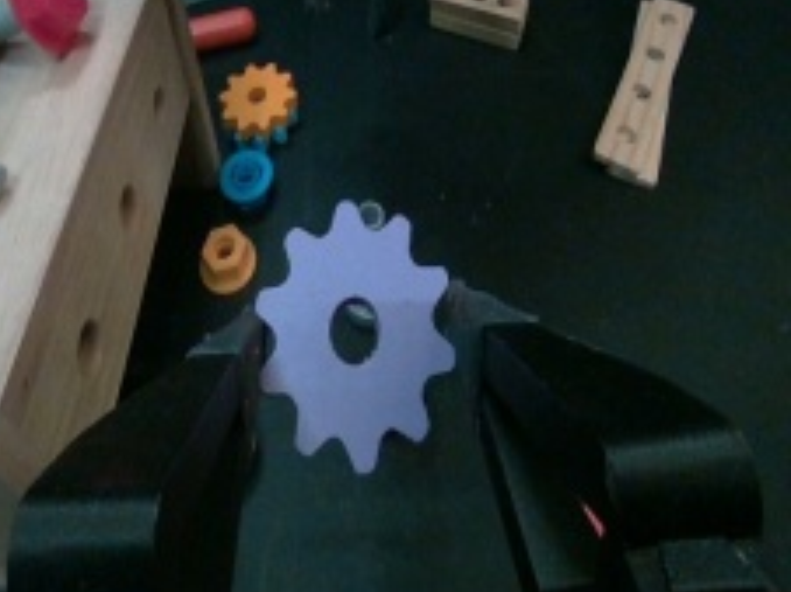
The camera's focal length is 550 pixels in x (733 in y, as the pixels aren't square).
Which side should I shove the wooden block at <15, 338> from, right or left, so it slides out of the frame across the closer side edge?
Right.

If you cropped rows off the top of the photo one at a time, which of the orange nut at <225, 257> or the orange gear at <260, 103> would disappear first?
The orange gear.

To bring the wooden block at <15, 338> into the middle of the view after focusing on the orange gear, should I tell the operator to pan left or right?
Left.

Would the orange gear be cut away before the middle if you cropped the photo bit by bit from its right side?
No.

